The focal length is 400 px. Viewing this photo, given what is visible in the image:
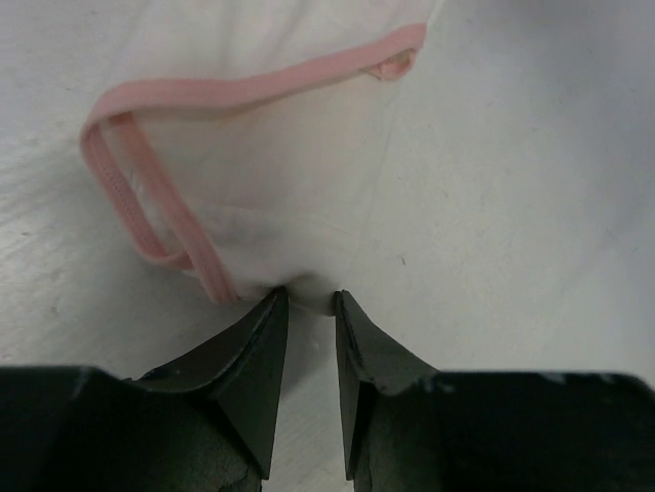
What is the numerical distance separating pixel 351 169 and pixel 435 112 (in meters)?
0.054

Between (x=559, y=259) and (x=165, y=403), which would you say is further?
(x=559, y=259)

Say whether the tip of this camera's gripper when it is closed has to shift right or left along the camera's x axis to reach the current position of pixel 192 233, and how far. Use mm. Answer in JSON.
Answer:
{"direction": "left", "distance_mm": 40}

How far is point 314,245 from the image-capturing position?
156mm

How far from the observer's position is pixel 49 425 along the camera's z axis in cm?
3.0

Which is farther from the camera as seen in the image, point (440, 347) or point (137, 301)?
point (440, 347)

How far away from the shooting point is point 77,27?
0.116m

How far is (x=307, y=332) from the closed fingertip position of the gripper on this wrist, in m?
0.020

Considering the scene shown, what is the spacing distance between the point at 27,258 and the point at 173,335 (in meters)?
0.049

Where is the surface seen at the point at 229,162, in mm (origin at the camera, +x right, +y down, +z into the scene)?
(-33, -31, 140)

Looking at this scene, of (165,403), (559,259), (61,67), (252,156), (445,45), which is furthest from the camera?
(559,259)

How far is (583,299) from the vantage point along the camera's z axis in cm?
25.0

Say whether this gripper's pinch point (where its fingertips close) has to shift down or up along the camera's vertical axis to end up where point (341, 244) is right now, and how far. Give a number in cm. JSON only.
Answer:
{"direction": "up", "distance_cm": 2.0}

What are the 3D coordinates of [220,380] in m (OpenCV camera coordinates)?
(-0.018, 0.022, 0.067)

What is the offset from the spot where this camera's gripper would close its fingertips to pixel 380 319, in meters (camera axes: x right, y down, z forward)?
(0.029, 0.013, 0.027)

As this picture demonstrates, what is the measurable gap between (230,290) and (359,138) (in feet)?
0.257

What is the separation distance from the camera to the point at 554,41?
0.712 feet

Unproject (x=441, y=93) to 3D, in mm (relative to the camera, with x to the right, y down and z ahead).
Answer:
(53, -72, 183)

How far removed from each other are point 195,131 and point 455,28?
13.1 centimetres

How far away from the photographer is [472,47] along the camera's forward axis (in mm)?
189

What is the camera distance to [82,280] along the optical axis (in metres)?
0.122

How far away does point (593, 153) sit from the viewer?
242mm

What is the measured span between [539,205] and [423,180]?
8.5 centimetres

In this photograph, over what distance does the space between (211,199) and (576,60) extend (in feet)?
0.732

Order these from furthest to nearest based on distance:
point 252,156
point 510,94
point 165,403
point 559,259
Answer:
1. point 559,259
2. point 510,94
3. point 252,156
4. point 165,403

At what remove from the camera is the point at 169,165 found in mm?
131

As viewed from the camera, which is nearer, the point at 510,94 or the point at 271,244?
the point at 271,244
